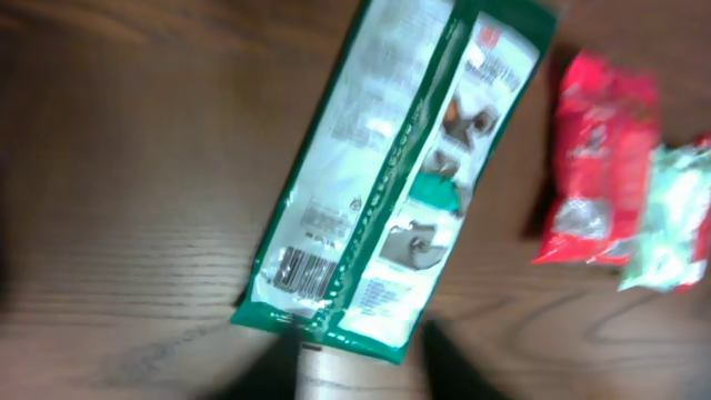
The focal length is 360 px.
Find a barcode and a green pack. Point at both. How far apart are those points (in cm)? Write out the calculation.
Barcode: pixel (307, 270), depth ≈ 25.6 cm
Green pack: pixel (440, 60), depth ≈ 24.9 cm
Offset across the image ≈ 17.3 cm
Depth offset = 25.6 - 24.9 = 0.7 cm
Total distance = √(offset across the image² + depth offset²) = √(17.3² + 0.7²) = 17.3 cm
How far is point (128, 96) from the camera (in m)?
0.22
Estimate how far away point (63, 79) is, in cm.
20.7
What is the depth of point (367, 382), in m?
0.30
